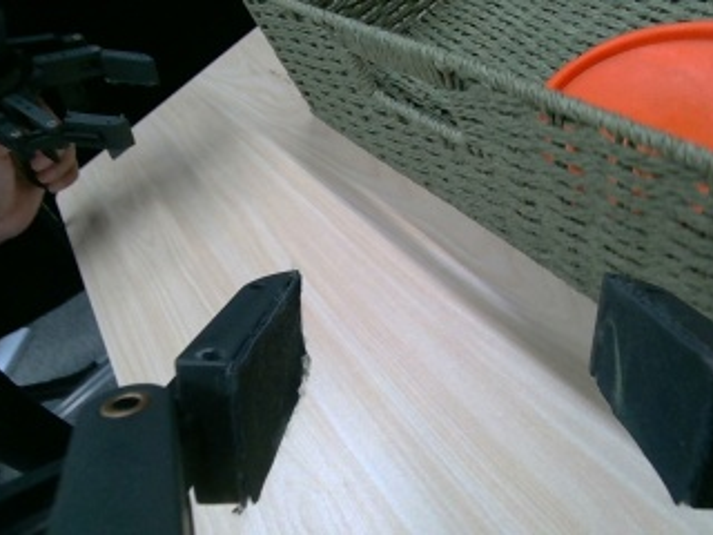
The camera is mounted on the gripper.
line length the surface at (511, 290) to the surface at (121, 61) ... 0.368 m
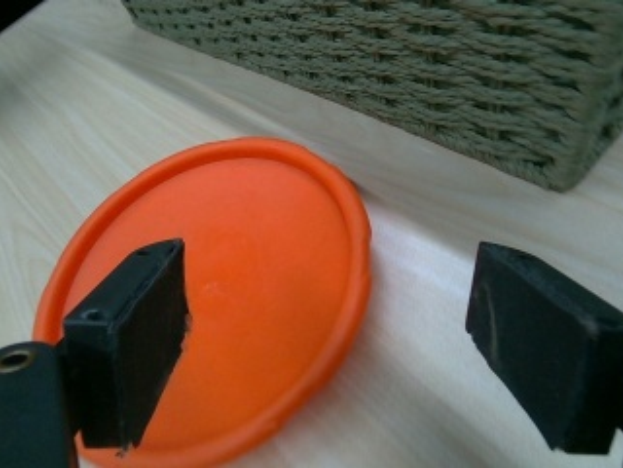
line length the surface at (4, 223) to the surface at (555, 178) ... 0.312 m
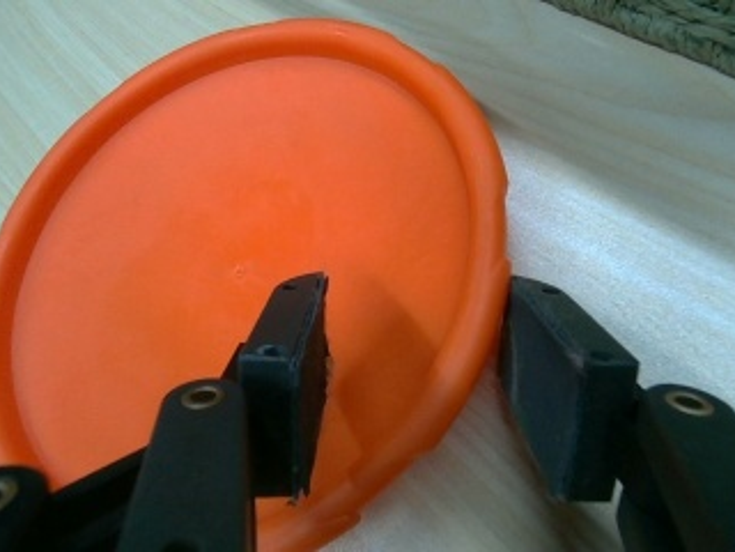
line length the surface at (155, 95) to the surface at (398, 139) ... 0.084 m
